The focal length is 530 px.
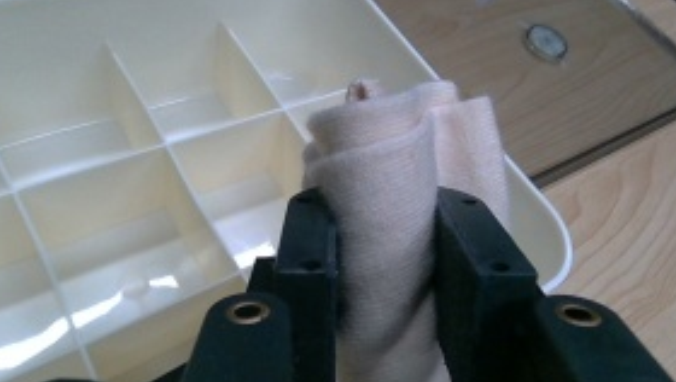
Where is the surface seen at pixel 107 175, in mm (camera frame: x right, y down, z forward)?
(-90, -6, 204)

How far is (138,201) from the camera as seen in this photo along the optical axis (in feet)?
0.756

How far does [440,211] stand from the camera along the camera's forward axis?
0.092 m

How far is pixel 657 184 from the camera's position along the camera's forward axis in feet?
1.217

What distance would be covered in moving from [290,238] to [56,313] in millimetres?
167

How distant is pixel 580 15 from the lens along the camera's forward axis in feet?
1.540

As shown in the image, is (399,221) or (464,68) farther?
(464,68)

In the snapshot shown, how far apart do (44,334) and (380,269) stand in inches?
6.71

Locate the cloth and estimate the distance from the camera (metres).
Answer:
(411,226), 0.091 metres

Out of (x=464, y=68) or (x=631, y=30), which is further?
(x=631, y=30)

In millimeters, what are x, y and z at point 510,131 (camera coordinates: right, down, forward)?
(115, -40, 354)

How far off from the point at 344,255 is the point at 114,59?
178mm

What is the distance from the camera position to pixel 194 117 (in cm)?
27.9

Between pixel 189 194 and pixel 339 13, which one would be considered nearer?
pixel 189 194

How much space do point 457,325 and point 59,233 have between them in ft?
0.619

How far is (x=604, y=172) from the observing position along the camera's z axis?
1.184 ft

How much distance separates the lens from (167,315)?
17.8 cm

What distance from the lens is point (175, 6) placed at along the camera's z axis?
236 mm
